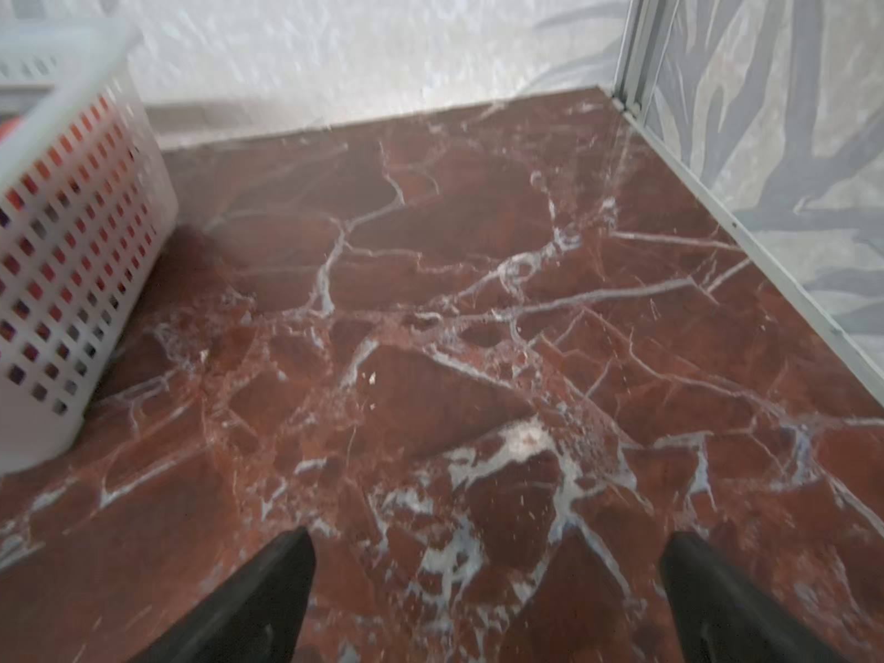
Query: Where's the white basket located at (x=71, y=201) relative to the claw, left or right?
Result: left
Query: Question for the scene: gripper goes 5.2 cm ahead in its facing direction — is the white basket located at (x=71, y=201) still beyond it? True or false?
Result: true
